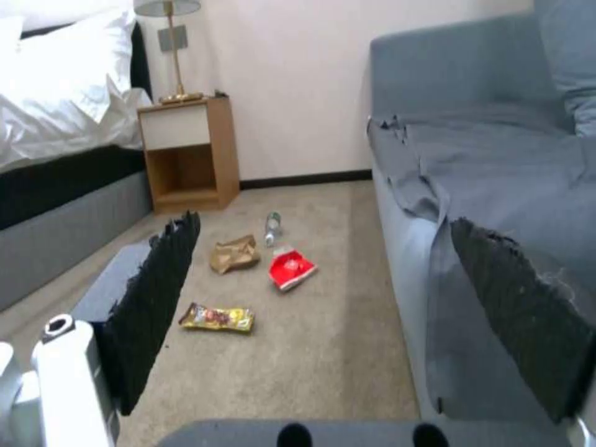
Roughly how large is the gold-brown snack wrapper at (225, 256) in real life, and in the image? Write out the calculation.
Physical span ≈ 16.9 cm
Edge pixels: (209, 261), (256, 249)
Apparent span = √((256 − 209)² + (261 − 249)²) = 49 px
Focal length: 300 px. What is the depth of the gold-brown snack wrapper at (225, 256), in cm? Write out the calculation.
Distance from the camera = focal length × physical span ÷ apparent span = 300 × 16.9 ÷ 49 = 103.5 cm
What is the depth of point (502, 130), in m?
0.698
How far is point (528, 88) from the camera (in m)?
1.278
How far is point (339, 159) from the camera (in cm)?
179.7
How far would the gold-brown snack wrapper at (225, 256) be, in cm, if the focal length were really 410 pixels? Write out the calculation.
Distance from the camera = focal length × physical span ÷ apparent span = 410 × 16.9 ÷ 49 = 141.4 cm
